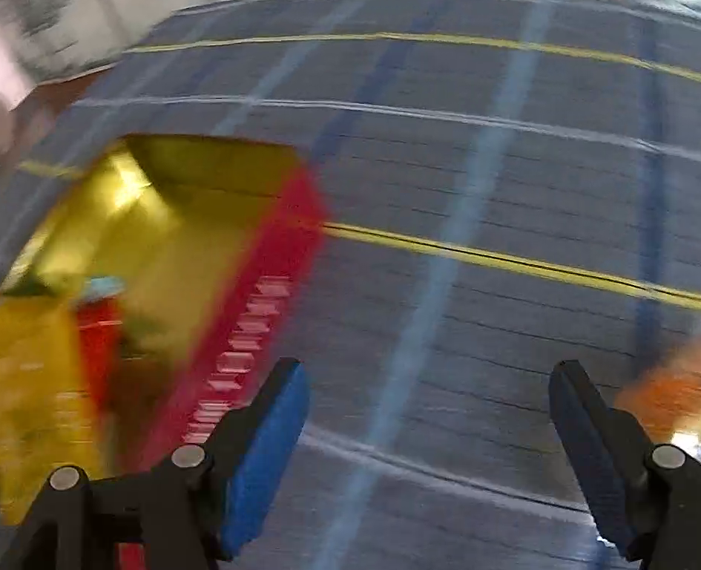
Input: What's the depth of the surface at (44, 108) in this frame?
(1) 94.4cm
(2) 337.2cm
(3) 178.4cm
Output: 3
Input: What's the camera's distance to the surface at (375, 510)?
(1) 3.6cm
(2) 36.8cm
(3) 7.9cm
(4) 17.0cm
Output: 4
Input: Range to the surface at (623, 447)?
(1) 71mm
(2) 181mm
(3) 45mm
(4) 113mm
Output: 1
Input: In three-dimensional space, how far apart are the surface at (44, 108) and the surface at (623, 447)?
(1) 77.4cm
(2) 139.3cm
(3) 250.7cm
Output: 3
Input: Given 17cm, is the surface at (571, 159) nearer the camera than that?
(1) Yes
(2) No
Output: 2
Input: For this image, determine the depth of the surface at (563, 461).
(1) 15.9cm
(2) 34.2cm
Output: 1
